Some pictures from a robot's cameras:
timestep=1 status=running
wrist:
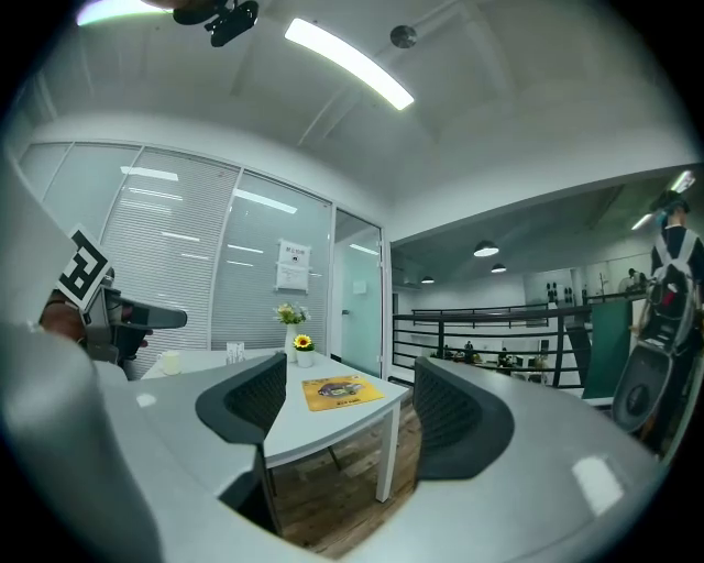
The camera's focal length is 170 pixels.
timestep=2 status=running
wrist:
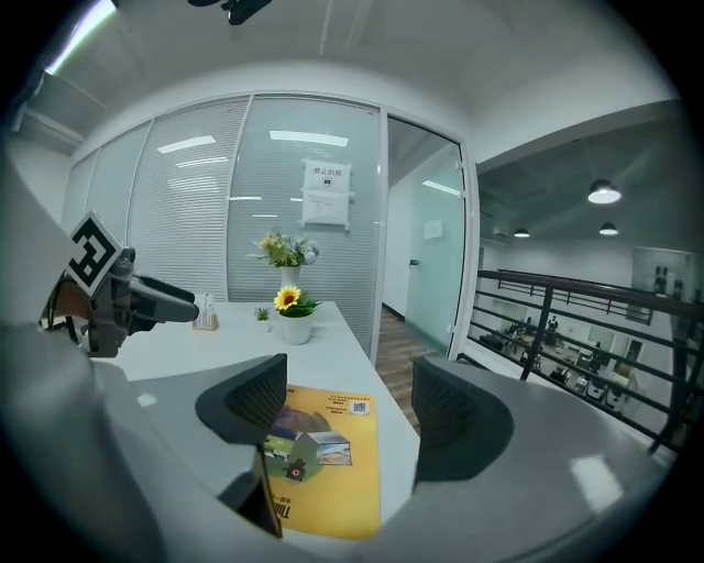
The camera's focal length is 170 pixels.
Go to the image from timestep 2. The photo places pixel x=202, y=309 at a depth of 0.49 meters.
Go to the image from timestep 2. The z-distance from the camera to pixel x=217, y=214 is 0.90 meters.
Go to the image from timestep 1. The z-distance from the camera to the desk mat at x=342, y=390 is 0.59 meters.
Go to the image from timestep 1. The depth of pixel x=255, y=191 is 1.35 meters.
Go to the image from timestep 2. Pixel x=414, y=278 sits 2.12 meters from the camera.
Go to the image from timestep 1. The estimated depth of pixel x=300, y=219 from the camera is 1.63 meters.
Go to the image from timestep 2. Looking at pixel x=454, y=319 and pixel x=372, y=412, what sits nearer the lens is pixel x=372, y=412.
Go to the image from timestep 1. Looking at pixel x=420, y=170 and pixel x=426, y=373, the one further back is pixel x=420, y=170.
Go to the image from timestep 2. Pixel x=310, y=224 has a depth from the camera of 1.06 meters.
